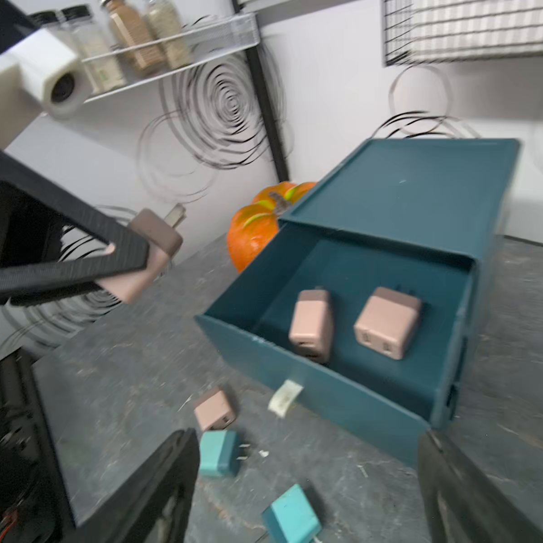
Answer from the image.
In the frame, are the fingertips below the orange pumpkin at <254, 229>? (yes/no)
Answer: yes
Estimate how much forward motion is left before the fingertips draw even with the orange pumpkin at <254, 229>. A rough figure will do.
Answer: 17 inches
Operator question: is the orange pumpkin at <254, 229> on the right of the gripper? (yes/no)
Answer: no
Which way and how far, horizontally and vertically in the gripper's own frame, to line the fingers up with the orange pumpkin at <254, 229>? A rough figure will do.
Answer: left by 4 inches, down by 3 inches
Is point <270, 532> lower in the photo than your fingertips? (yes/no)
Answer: yes
